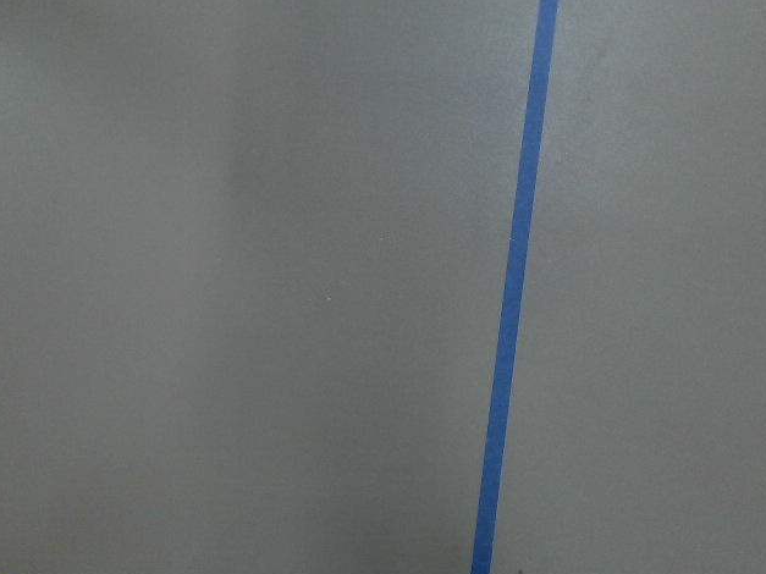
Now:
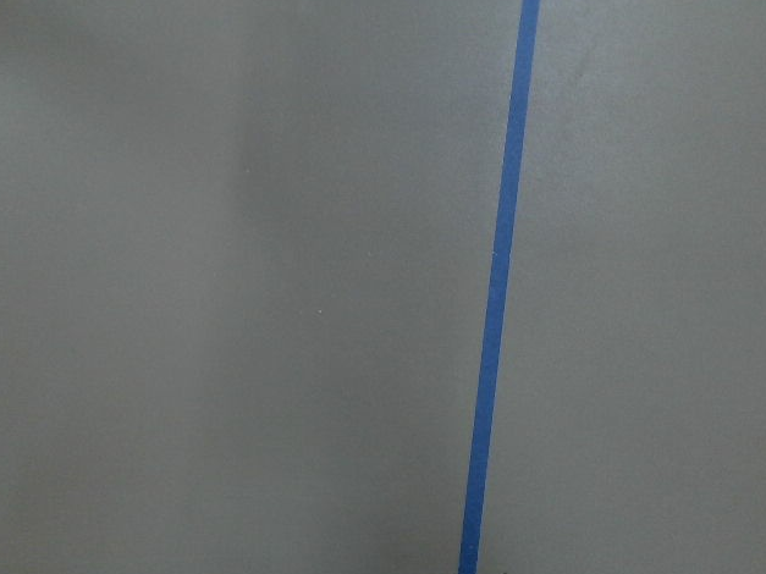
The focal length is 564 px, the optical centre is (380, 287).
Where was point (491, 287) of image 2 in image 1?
[508, 274]
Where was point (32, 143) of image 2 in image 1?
[26, 119]
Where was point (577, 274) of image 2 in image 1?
[597, 261]
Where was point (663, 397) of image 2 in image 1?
[686, 390]
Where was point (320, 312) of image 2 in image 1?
[329, 299]
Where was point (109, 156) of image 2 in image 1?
[107, 134]
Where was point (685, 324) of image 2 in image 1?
[709, 314]
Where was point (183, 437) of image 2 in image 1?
[184, 429]
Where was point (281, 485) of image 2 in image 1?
[287, 479]
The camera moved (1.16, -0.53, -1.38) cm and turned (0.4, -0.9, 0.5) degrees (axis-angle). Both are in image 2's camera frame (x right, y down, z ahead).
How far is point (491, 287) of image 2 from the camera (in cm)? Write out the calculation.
Match in image 1: (508, 274)
Lens distortion: small
With the camera's turn undone = (508, 274) rotated by (-0.4, 0.9, -0.5) degrees = (517, 277)
Shift in x = 517 − 491 = 26 px
Pixels from centre = 517 − 380 = 137 px
Depth = (focal length × move right − pixels from centre × move ahead) / shift = (564 × 1.16 − 137 × (-1.38)) / 26 = (654.24 − (-189.06)) / 26 = 843.3 / 26 = 32.4 cm
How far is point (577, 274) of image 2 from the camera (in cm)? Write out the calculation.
Match in image 1: (597, 261)
Lens distortion: small
With the camera's turn undone = (597, 261) rotated by (-0.4, 0.9, -0.5) degrees = (607, 263)
Shift in x = 607 − 577 = 30 px
Pixels from centre = 607 − 380 = 227 px
Depth = (focal length × move right − pixels from centre × move ahead) / shift = (564 × 1.16 − 227 × (-1.38)) / 30 = (654.24 − (-313.26)) / 30 = 967.5 / 30 = 32.2 cm
